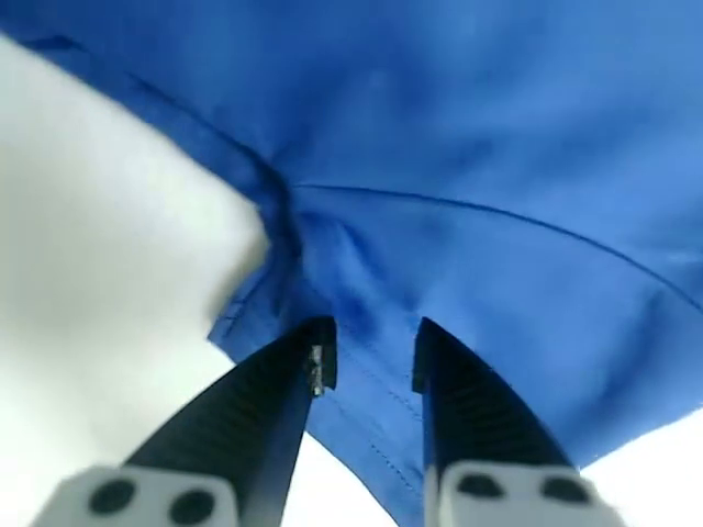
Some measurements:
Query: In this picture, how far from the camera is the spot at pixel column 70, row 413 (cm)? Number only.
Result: 17.3
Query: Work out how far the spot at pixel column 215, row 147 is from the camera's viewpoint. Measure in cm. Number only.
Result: 13.5
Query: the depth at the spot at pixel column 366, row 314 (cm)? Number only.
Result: 14.4
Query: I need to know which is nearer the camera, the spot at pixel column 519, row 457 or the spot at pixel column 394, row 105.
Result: spot at pixel column 519, row 457
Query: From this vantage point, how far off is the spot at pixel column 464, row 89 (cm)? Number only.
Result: 12.4
